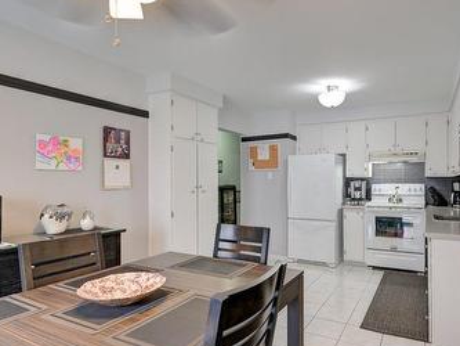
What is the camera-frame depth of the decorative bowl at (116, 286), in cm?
127.1
